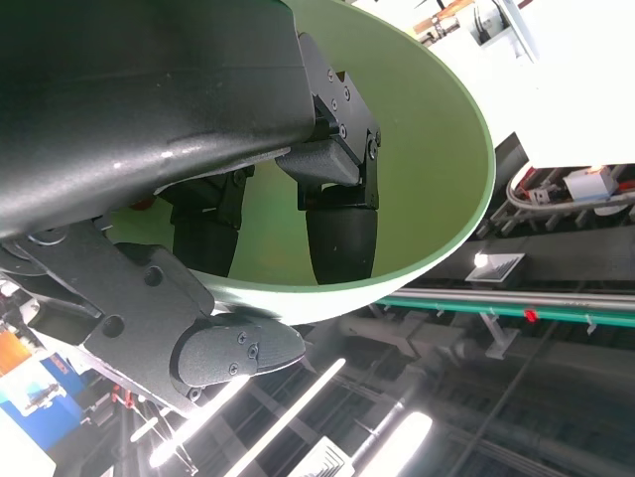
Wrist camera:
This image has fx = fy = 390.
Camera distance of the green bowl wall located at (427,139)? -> 212 mm
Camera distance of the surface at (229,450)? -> 4722 mm
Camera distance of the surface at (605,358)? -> 3185 mm
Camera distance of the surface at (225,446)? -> 4802 mm
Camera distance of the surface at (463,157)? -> 189 mm
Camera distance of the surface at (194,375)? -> 94 mm
